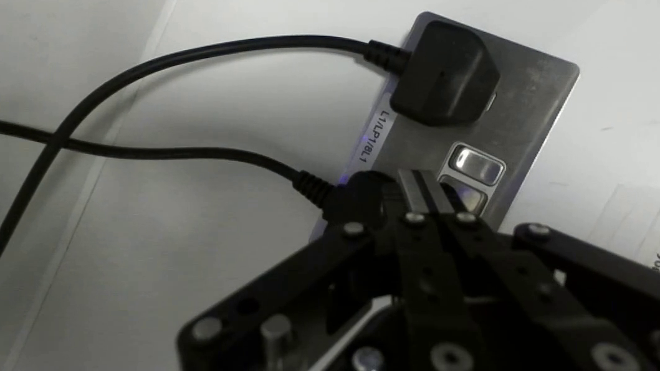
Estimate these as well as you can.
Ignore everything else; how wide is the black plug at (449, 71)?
4.3 cm

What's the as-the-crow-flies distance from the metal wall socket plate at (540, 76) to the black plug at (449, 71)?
4.9 cm

